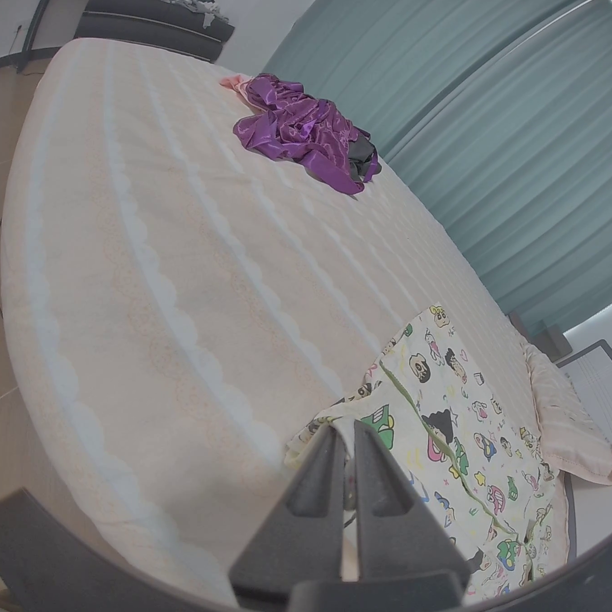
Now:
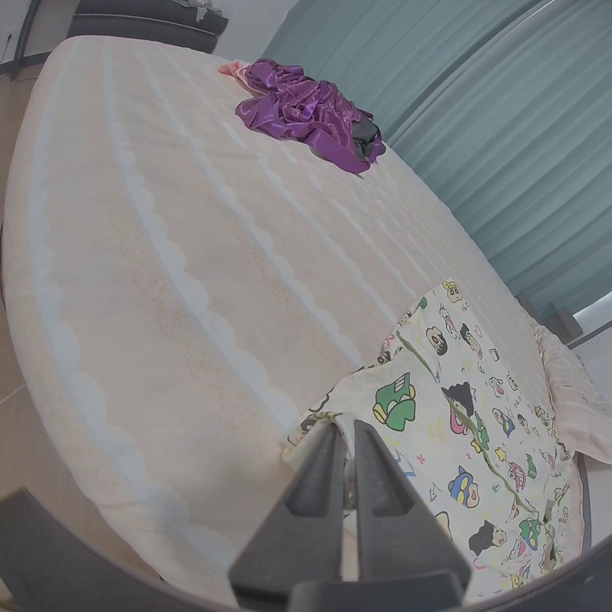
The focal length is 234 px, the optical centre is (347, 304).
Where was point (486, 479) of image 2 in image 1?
[463, 504]
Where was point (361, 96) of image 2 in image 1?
[360, 112]
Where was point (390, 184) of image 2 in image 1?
[384, 204]
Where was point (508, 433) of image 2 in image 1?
[489, 457]
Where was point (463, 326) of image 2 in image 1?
[449, 351]
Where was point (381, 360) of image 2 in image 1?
[361, 392]
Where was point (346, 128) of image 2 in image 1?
[342, 148]
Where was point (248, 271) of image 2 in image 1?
[236, 305]
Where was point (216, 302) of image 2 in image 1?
[205, 338]
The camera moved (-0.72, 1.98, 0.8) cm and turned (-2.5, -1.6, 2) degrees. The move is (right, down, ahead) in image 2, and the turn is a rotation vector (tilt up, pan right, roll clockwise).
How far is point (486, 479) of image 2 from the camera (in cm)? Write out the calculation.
Match in image 1: (463, 504)
Lens distortion: too large to triangulate
Depth ≈ 19.1 cm
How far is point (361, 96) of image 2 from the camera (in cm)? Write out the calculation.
Match in image 1: (360, 112)
Lens distortion: too large to triangulate
Depth ≈ 128.0 cm
